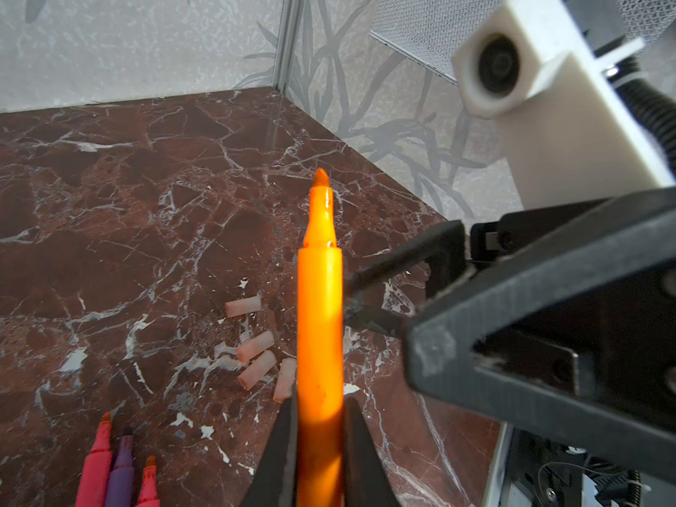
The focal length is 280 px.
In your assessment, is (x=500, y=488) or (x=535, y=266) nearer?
(x=535, y=266)

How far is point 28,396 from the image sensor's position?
7.98 inches

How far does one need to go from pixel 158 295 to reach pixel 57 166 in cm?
22.6

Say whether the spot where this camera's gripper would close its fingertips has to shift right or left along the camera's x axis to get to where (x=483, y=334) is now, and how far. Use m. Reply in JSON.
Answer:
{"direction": "right", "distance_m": 0.039}

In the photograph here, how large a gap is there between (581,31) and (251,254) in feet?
1.086

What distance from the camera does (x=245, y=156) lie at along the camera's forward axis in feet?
1.586

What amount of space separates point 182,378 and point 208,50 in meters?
0.602

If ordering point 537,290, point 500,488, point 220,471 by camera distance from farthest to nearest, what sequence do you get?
1. point 500,488
2. point 220,471
3. point 537,290

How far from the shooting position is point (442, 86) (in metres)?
0.558

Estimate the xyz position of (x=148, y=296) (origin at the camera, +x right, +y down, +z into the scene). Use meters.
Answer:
(-0.194, 0.041, 0.281)

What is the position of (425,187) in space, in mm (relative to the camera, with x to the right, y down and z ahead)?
(197, -140, 659)

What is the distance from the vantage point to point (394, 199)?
55.8cm

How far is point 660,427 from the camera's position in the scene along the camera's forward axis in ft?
0.226

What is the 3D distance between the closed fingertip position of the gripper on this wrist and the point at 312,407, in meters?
0.013

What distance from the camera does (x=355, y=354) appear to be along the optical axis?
0.323m

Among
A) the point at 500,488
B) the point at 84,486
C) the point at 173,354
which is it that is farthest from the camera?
the point at 500,488

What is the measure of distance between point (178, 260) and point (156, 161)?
7.10 inches

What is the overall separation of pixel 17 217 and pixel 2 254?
4.7 centimetres

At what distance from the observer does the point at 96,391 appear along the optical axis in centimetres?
21.9

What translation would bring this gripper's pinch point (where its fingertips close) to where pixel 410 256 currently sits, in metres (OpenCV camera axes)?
(0.041, -0.049, 0.047)

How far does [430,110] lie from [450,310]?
0.616 m

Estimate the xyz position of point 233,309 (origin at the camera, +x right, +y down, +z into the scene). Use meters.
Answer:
(-0.111, 0.055, 0.294)

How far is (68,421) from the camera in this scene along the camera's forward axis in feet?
0.665

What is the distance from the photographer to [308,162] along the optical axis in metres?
0.539

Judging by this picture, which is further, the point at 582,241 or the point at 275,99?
the point at 275,99

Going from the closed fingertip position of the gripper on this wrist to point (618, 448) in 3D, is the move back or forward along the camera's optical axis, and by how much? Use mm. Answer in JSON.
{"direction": "back", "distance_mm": 26}

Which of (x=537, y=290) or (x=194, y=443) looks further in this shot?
(x=194, y=443)
